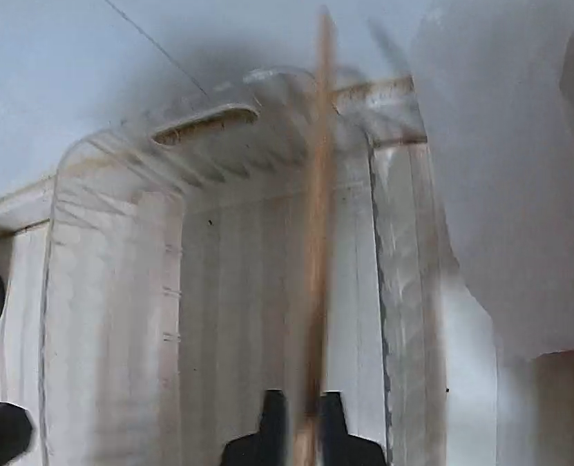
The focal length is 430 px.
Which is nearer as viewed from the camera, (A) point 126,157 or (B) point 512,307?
(B) point 512,307

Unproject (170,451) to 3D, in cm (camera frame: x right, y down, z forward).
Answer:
(-8.1, 14.4, 25.2)

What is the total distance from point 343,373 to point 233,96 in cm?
16.3

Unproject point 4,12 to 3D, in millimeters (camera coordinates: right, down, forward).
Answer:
(-121, -101, 137)

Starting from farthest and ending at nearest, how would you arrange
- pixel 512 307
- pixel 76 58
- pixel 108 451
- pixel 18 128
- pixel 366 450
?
pixel 108 451
pixel 18 128
pixel 76 58
pixel 512 307
pixel 366 450

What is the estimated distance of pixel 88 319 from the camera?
0.308 metres

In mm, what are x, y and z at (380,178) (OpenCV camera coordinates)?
(55, -33, 247)

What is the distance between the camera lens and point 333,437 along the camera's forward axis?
0.297 feet

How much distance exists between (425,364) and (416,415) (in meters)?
0.028

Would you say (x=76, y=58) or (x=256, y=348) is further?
(x=256, y=348)

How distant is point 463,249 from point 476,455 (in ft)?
0.447

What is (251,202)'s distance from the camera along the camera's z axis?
10.83 inches

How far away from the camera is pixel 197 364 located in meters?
0.260

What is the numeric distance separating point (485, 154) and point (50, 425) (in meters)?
0.373

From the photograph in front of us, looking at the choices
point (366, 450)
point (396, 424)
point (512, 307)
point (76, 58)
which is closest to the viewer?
point (366, 450)

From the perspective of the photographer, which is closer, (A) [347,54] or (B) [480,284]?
(B) [480,284]

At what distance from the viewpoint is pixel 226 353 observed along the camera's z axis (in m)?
0.254

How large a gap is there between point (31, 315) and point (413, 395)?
33.5 cm

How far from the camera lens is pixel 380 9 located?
0.518 ft

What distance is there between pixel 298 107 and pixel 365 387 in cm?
15.6

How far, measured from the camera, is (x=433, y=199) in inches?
9.14

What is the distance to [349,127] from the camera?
23.6cm

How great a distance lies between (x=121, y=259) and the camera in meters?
0.309
